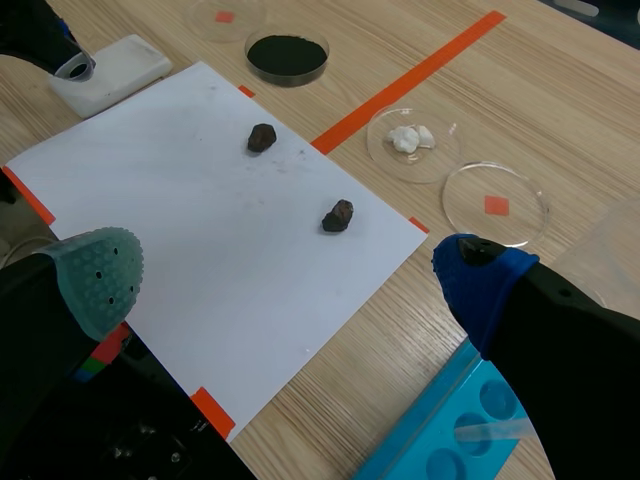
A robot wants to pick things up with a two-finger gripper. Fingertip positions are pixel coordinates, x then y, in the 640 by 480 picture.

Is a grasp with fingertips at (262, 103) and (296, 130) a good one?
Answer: No

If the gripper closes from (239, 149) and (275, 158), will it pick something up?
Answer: No

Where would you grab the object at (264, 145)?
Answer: [[235, 142], [288, 137]]

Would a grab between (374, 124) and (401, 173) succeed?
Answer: No

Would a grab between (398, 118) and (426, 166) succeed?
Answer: Yes

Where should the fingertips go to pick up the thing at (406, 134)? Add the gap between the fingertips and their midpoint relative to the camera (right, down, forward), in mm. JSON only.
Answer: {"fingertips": [[397, 123], [424, 161]], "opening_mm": 49, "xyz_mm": [77, -88, 358]}

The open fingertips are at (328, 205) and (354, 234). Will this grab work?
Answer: Yes

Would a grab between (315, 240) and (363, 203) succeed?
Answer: Yes

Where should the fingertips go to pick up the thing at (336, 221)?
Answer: [[323, 205], [356, 237]]

